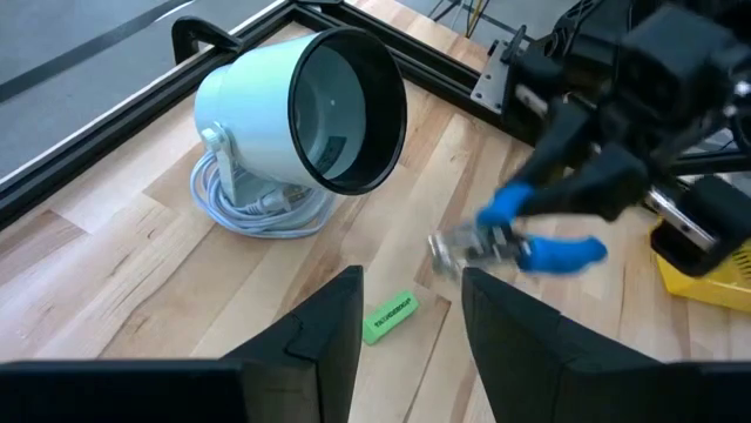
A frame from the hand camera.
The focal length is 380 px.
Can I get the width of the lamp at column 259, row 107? 14.8 cm.
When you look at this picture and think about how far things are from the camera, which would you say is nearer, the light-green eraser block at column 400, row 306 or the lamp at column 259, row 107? The lamp.
